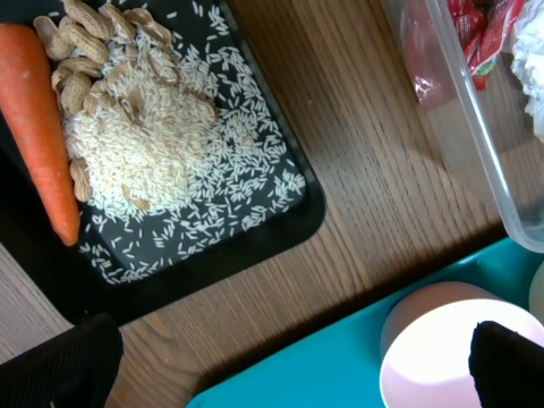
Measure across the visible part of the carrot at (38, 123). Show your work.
Physical span ~ 12.7 cm
Endpoints: (1, 23), (79, 231)
Span in pixels = sqrt((79 - 1)**2 + (231 - 23)**2) = 222 px
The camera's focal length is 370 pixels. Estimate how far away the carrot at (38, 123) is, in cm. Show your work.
Depth = focal length * physical span / span in pixels = 370 * 12.7 / 222 = 21.2 cm
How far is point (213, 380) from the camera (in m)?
0.31
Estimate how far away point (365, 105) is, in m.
0.24
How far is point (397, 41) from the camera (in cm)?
22.9
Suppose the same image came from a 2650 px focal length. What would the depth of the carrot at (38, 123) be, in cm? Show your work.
Depth = focal length * physical span / span in pixels = 2650 * 12.7 / 222 = 151.6 cm
